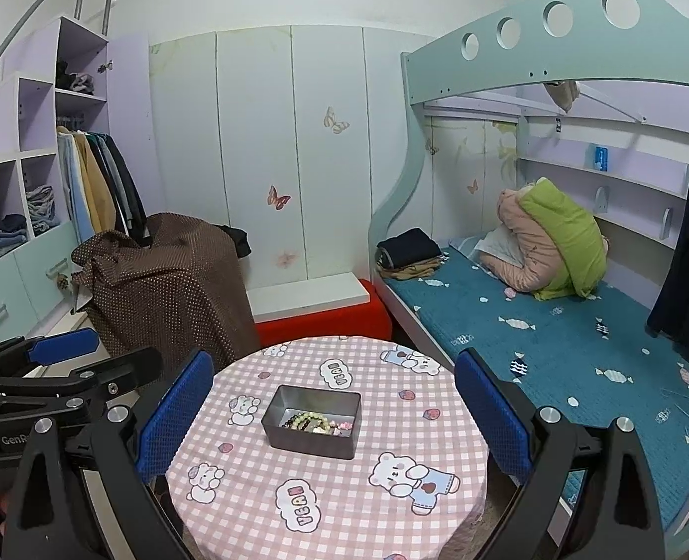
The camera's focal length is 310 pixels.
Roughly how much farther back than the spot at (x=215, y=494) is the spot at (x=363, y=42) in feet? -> about 3.1 feet
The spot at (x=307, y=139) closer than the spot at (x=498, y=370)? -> no
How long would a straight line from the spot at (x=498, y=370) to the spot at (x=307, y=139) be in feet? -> about 4.5 feet
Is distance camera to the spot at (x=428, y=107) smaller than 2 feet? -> no
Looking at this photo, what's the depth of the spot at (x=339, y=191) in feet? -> about 5.3 feet
